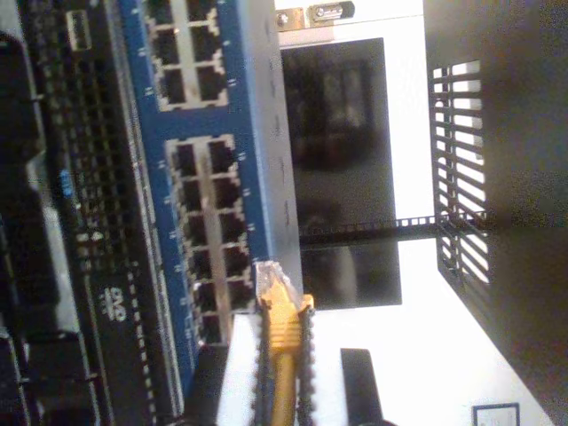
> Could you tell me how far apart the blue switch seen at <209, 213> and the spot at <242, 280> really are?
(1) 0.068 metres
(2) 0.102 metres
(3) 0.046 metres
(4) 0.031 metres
4
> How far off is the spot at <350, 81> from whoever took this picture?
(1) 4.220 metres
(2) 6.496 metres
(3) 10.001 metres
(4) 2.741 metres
4
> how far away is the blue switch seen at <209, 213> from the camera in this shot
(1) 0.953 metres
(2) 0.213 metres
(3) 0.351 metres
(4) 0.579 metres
2
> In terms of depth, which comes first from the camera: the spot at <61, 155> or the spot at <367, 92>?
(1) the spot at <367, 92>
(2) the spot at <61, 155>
2
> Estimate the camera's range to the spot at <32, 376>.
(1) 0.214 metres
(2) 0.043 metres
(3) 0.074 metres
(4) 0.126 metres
1
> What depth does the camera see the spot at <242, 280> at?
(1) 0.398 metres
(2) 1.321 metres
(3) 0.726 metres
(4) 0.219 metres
4
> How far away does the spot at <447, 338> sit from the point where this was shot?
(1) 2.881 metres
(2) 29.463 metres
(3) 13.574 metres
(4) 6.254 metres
1
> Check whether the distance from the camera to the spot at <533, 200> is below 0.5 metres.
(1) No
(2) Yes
2
